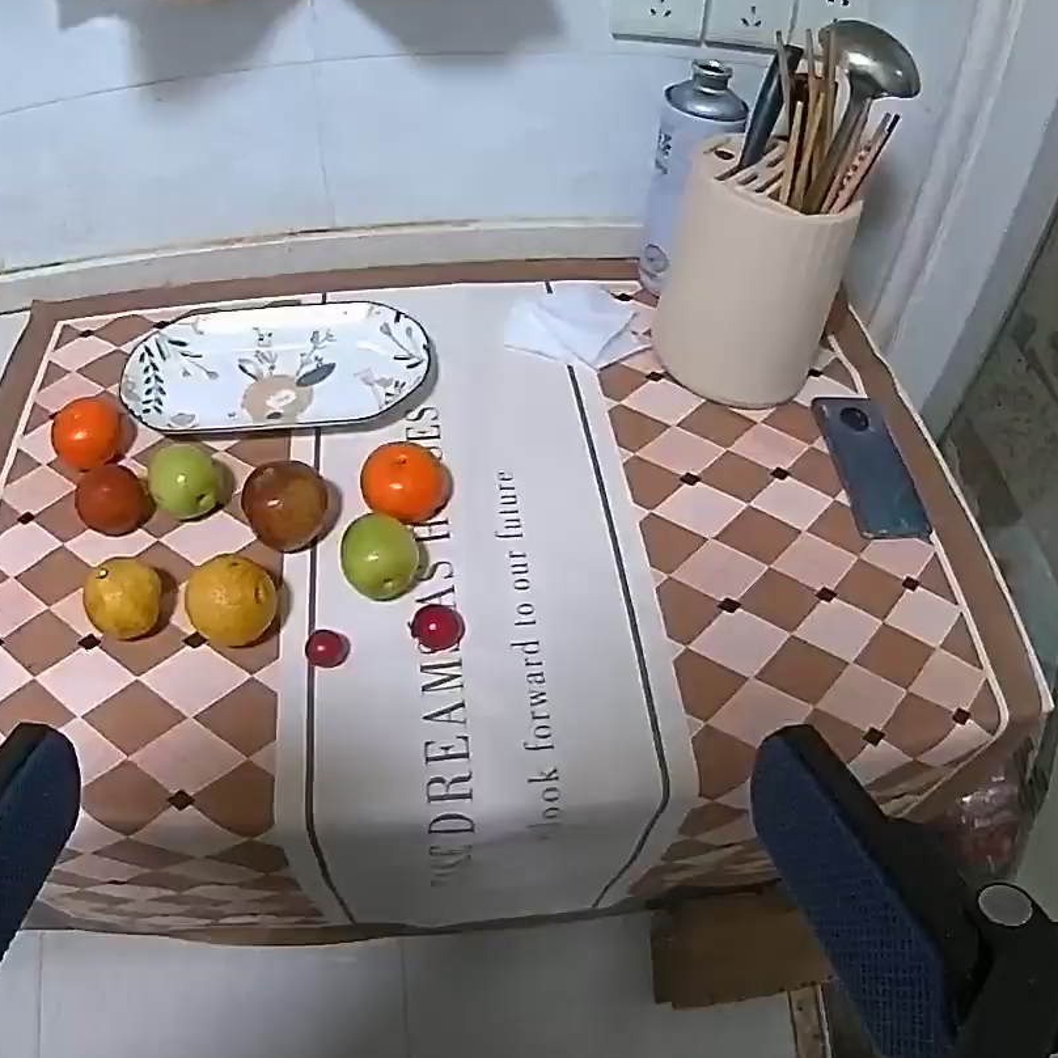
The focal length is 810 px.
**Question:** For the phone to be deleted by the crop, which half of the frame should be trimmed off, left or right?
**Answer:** right

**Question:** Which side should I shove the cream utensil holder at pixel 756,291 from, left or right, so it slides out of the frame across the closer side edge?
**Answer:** left

